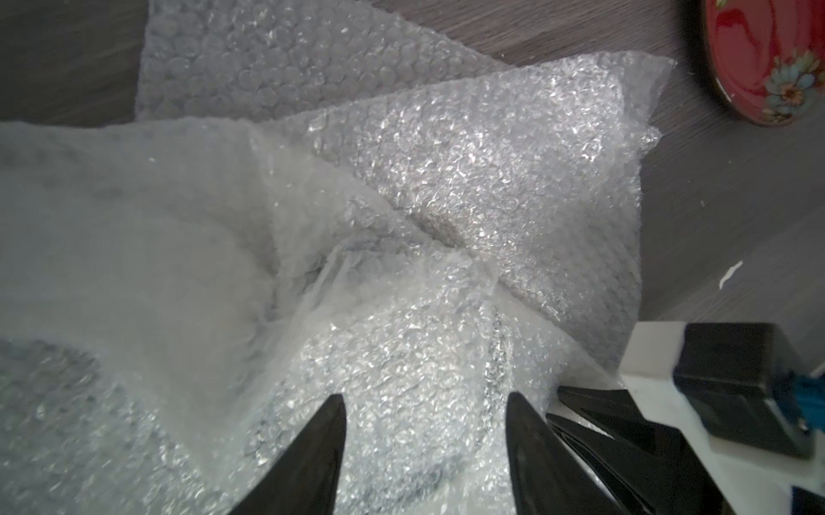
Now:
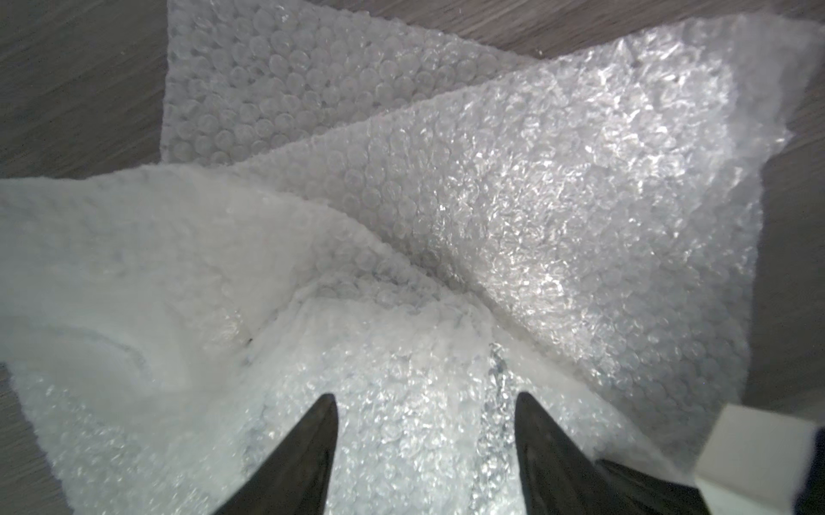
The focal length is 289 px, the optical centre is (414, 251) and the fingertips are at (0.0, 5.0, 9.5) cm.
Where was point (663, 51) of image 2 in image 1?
[587, 70]
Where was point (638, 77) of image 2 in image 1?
[573, 86]
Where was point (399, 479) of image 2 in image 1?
[417, 423]
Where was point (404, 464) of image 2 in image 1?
[422, 407]
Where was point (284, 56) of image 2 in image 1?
[287, 28]
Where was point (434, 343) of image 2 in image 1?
[449, 291]
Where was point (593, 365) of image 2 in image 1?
[554, 307]
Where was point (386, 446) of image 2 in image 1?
[406, 393]
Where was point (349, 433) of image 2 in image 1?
[372, 389]
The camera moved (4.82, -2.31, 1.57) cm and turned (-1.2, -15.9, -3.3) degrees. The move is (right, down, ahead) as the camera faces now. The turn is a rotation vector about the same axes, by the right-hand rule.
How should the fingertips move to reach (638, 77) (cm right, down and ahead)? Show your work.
Match in image 1: (573, 86)
Lens distortion: small
Without the rotation = (573, 86) rotated by (1.2, 15.9, 3.3) degrees = (717, 51)
Disparity in x = 717 - 638 = 79 px
Pixels from centre = 717 - 414 = 303 px
Depth = (focal length * move right - pixels from centre * move ahead) / disparity = (289 * 4.82 - 303 * 1.57) / 79 = (1392.98 - 475.71) / 79 = 917.27 / 79 = 11.6 cm
Right of the camera ~ 9.0 cm
Down from the camera ~ -6.6 cm
From the fingertips = (right, down, depth) - fingertips = (9.0, -6.6, 11.6) - (0.0, 5.0, 9.5) = (9.0, -11.6, 2.1) cm
Would closing now pinch that exact spot? no
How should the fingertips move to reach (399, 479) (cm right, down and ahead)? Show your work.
Match in image 1: (417, 423)
Lens distortion: small
Without the rotation = (417, 423) rotated by (1.2, 15.9, 3.3) degrees = (489, 423)
Disparity in x = 489 - 399 = 90 px
Pixels from centre = 489 - 414 = 75 px
Depth = (focal length * move right - pixels from centre * move ahead) / disparity = (289 * 4.82 - 75 * 1.57) / 90 = (1392.98 - 117.75) / 90 = 1275.23 / 90 = 14.2 cm
Right of the camera ~ -0.7 cm
Down from the camera ~ 10.6 cm
From the fingertips = (right, down, depth) - fingertips = (-0.7, 10.6, 14.2) - (0.0, 5.0, 9.5) = (-0.7, 5.6, 4.7) cm
Would closing now pinch that exact spot? no
